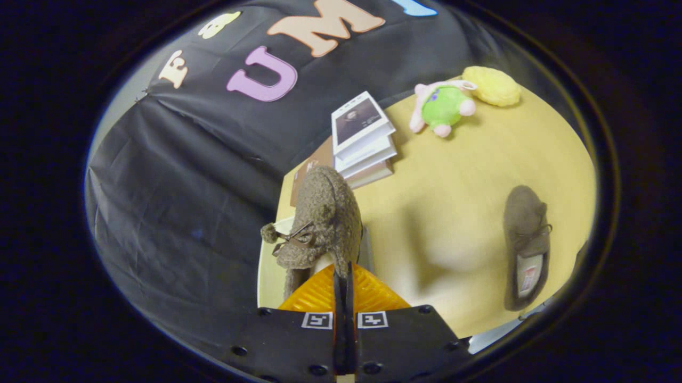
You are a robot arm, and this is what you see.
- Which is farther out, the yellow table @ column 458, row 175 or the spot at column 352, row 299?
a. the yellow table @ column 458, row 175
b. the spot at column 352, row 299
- a. the yellow table @ column 458, row 175
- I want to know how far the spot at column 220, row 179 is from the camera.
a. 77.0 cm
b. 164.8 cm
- a. 77.0 cm
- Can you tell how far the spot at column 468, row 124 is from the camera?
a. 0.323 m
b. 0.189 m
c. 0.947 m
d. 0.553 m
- a. 0.323 m
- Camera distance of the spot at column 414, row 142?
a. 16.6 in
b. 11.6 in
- a. 16.6 in
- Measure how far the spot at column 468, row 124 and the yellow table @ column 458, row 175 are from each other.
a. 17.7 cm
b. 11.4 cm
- a. 17.7 cm
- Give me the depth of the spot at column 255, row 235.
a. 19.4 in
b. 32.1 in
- b. 32.1 in
